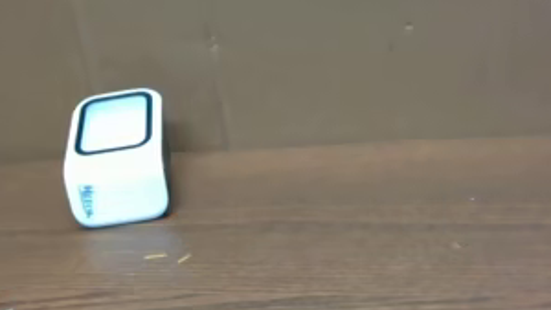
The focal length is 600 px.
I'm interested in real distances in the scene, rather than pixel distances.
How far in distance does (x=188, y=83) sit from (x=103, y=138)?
138 mm

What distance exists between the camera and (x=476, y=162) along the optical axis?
1.843ft

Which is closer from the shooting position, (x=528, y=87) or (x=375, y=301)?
(x=375, y=301)

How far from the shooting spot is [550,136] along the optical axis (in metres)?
0.592

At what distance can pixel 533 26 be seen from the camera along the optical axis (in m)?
0.562

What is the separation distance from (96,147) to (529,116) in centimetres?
41.1

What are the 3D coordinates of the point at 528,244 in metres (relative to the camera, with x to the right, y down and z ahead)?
(0.177, 0.064, 0.437)

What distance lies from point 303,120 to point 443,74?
0.144m

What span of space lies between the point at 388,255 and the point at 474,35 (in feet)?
0.812

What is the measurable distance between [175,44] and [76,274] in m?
0.274

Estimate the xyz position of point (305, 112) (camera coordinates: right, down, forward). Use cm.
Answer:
(3.0, -4.4, 63.4)

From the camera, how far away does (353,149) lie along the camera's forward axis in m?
0.619

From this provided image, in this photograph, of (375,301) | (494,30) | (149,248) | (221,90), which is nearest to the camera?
(375,301)

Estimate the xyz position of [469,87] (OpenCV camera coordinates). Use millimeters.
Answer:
(184, -65, 595)

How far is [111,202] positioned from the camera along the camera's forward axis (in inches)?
20.43

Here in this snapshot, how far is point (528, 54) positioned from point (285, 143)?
0.813ft

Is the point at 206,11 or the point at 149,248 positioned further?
the point at 206,11

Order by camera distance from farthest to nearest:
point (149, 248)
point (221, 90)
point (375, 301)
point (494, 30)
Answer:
point (221, 90) > point (494, 30) > point (149, 248) > point (375, 301)

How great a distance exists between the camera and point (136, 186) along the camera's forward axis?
515 mm

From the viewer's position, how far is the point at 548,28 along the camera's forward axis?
1.841 feet

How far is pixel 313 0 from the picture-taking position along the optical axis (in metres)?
0.584

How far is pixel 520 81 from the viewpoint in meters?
0.584

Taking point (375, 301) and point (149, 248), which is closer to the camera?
point (375, 301)
